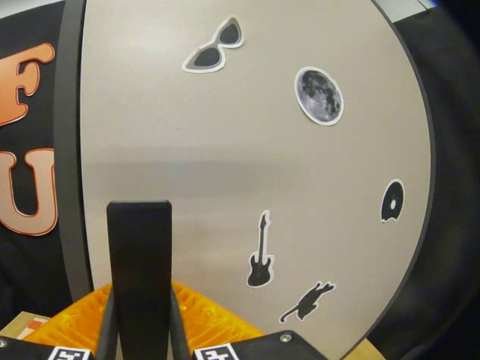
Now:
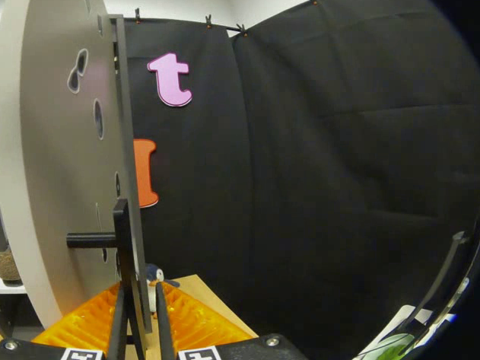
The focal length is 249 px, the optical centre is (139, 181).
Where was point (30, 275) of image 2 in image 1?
moved
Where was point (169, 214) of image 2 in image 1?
hidden
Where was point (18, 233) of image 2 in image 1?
moved
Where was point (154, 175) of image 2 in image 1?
hidden
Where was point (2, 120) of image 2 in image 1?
moved
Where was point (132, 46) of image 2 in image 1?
hidden
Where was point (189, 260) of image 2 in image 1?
hidden
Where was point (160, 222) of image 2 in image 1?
hidden
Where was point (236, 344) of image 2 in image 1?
on the gripper
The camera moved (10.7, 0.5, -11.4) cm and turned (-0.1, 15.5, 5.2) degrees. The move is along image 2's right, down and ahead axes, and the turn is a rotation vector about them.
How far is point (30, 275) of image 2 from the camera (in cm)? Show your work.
In image 1: it moved, so can't triangulate
Depth by eye ≈ 9.9 cm
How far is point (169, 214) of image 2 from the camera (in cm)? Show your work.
In image 1: hidden, so can't triangulate
Depth by eye ≈ 111.6 cm
